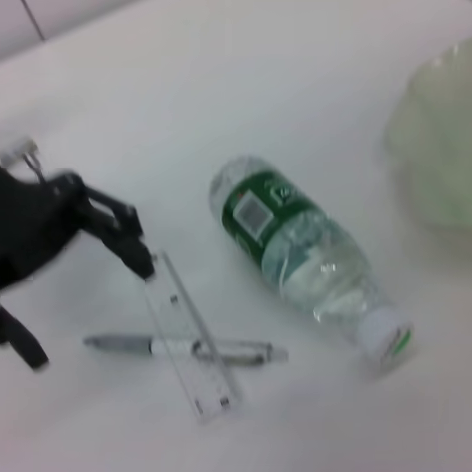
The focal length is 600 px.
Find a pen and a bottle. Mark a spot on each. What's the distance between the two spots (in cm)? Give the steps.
Pen: pixel (237, 352), depth ≈ 40.8 cm
Bottle: pixel (310, 261), depth ≈ 37.9 cm
Difference in the image plane ≈ 7.7 cm
Depth difference = 40.8 − 37.9 = 2.9 cm
Total distance = √(difference in the image plane² + depth difference²) = √(7.7² + 2.9²) = 8.2 cm
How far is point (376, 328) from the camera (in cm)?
35.3
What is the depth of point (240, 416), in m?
0.38
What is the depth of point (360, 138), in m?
0.52
